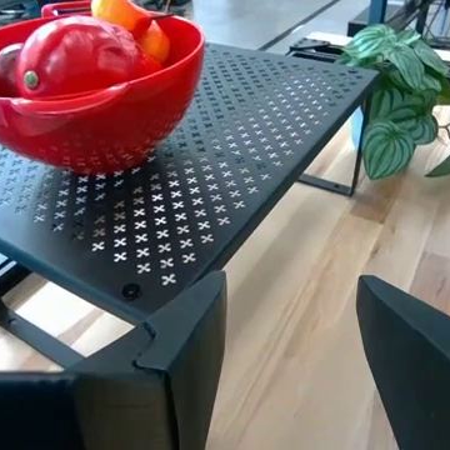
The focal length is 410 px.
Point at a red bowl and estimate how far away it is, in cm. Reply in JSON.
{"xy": [94, 131], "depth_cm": 20.4}
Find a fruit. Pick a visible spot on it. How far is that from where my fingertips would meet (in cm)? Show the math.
Where the fingertips would meet: at (293, 299), depth ≈ 11.0 cm
Fruit: at (80, 56), depth ≈ 19.4 cm
Forward = object depth - fingertip depth = 19.4 - 11.0 = 8.4 cm
Right of the fingertips ≈ -9.5 cm
Down from the fingertips ≈ -10.2 cm
Distance = √(forward² + right² + down²) = √(8.4² + (-9.5)² + (-10.2)²) = 16.3 cm
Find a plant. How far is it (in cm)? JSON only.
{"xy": [388, 50], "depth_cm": 42.0}
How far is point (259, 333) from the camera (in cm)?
33.1
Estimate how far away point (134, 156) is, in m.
0.250
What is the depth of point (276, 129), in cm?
30.3
